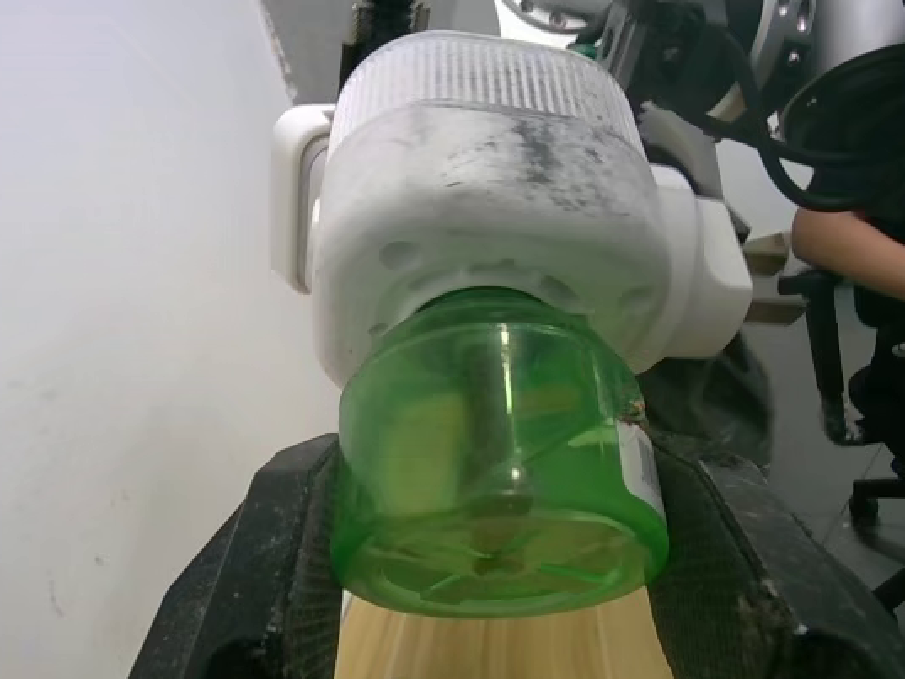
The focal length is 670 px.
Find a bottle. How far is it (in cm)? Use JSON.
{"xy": [498, 496], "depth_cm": 6.7}
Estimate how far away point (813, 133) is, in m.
0.250
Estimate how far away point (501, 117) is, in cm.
8.7
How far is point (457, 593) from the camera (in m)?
0.084
